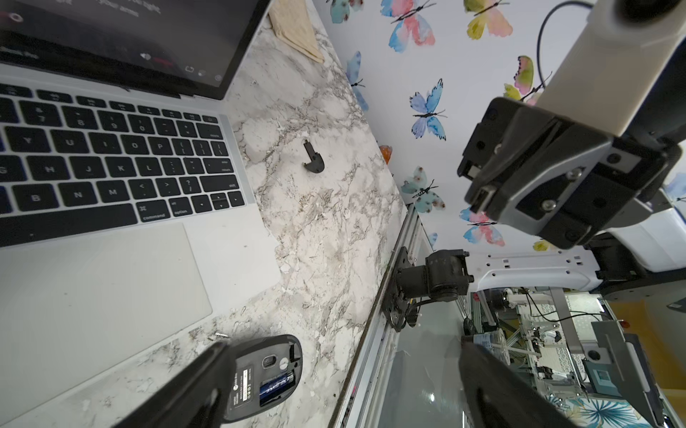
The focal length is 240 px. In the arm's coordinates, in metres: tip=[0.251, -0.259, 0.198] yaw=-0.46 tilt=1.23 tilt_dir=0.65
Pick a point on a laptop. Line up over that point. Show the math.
Laptop: at (137, 243)
Going straight down, the gripper lands at: (166, 362)
Gap right in the image ≈ -0.051 m
Gap up in the image ≈ 0.078 m
Image right, in the arm's axes = (cos(yaw), sin(yaw)) = (cos(-0.46), sin(-0.46)) = (0.896, -0.444)
Image up, in the arm's axes = (-sin(yaw), cos(yaw)) = (0.444, 0.896)
Move = gap right * image right + gap up * image up = -0.051 * (0.896, -0.444) + 0.078 * (0.444, 0.896) = (-0.011, 0.093) m
New position = tip + move = (0.251, -0.259) + (-0.011, 0.093) = (0.240, -0.166) m
Distance to move = sqrt((-0.011)^2 + 0.093^2) = 0.094 m
Lined up before the move (within 0.02 m)? 0.094 >= 0.02, so no
